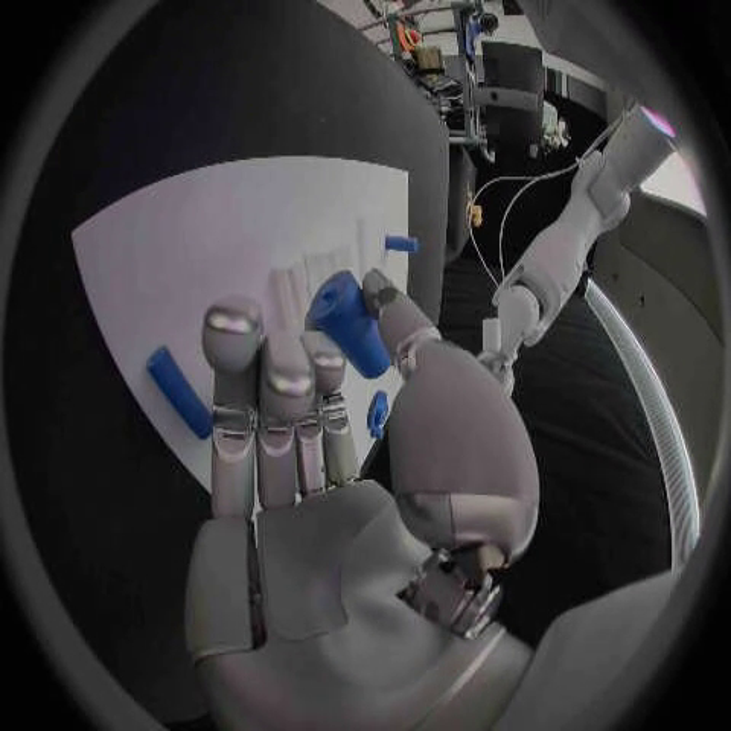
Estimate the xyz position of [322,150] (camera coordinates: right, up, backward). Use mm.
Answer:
(-36, 157, -145)

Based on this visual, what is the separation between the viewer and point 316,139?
0.136 meters

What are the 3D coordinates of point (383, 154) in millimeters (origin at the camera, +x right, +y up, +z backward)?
(29, 228, -221)

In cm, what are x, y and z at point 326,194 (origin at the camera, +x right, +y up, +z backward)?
(-3.2, 12.5, -16.1)

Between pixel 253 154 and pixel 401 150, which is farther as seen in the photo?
pixel 401 150

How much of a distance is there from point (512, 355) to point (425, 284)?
0.281 m

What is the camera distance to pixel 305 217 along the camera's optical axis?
15.0 cm

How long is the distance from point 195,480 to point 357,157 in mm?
290

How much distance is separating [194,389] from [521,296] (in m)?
0.412

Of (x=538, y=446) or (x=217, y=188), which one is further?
(x=538, y=446)

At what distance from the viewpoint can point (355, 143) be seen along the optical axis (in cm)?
17.6

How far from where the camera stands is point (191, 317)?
0.315ft

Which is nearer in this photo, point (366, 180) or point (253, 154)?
point (253, 154)

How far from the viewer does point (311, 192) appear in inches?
5.79

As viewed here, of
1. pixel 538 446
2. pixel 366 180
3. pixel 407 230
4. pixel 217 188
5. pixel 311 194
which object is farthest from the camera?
pixel 538 446

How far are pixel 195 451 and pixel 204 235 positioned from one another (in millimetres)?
115

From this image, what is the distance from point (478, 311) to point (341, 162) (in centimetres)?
171.2

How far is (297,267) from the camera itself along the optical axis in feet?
0.516

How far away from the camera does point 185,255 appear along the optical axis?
0.084m

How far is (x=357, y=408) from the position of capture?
31.2cm

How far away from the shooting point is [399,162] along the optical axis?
26.0cm

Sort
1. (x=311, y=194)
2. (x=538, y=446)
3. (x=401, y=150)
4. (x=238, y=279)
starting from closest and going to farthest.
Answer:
(x=238, y=279), (x=311, y=194), (x=401, y=150), (x=538, y=446)

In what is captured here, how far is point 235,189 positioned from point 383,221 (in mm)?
199
